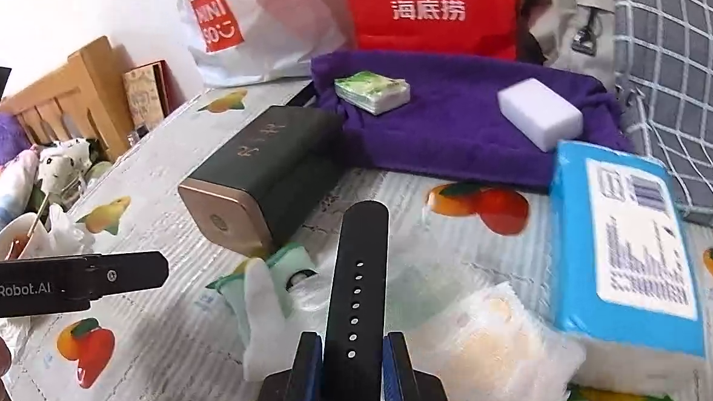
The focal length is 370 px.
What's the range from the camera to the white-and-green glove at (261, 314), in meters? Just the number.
0.227
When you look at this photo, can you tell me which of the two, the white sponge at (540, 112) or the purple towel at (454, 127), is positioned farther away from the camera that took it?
purple towel
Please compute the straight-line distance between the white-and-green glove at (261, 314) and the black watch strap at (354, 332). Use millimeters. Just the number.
120
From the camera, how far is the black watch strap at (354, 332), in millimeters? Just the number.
123
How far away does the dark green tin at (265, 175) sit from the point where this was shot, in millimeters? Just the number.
246
